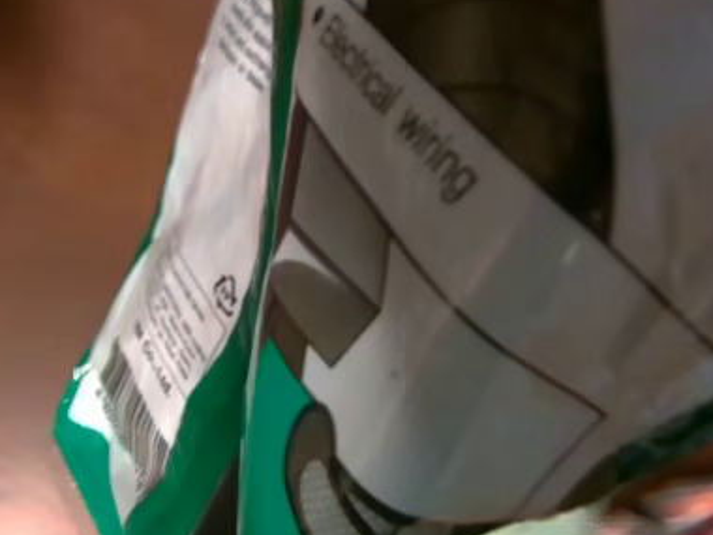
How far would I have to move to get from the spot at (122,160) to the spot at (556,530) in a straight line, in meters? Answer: about 0.354 meters
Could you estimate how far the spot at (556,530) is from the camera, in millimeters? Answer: about 367 millimeters
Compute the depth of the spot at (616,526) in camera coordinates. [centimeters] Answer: about 38.1 centimeters
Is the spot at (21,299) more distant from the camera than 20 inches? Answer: no
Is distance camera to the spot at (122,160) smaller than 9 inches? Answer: no
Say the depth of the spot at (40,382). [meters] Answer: about 0.358 meters
